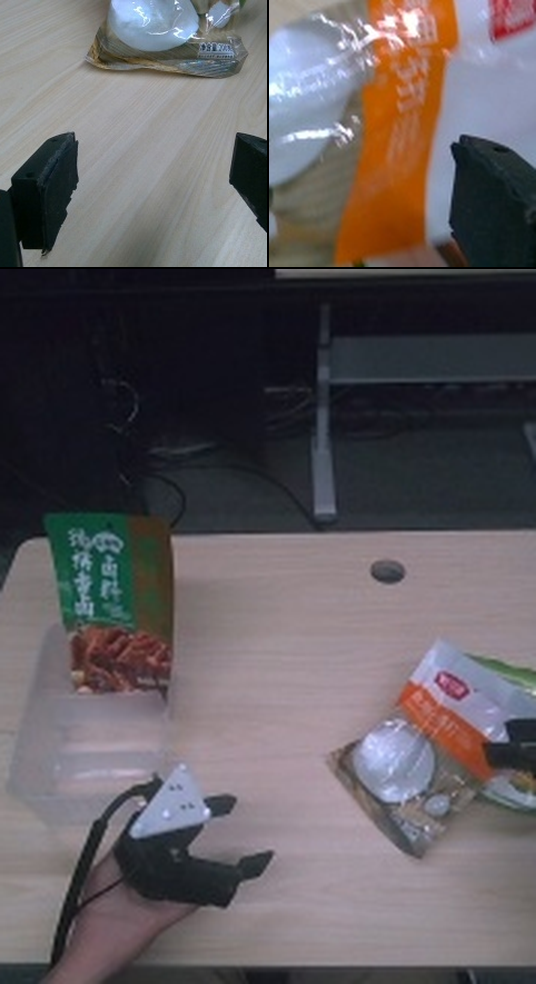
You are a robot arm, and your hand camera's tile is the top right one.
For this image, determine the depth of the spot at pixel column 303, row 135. Roughly 17.7 centimeters.
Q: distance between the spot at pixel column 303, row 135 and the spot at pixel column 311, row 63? Roughly 3.3 centimeters in a straight line.
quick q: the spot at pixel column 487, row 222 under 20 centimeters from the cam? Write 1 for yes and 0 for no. 1
